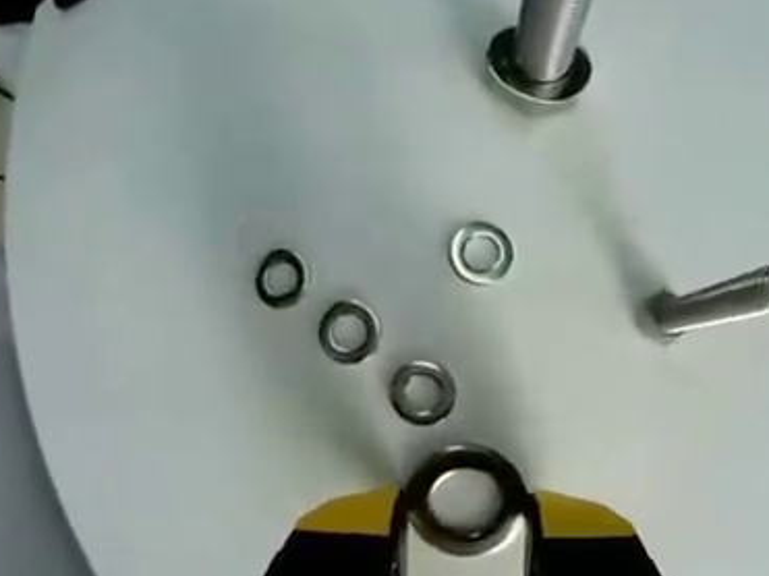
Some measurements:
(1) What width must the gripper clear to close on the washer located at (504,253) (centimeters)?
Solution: I'd put it at 2 cm.
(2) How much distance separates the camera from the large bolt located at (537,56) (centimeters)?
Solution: The camera is 12 cm from the large bolt located at (537,56).
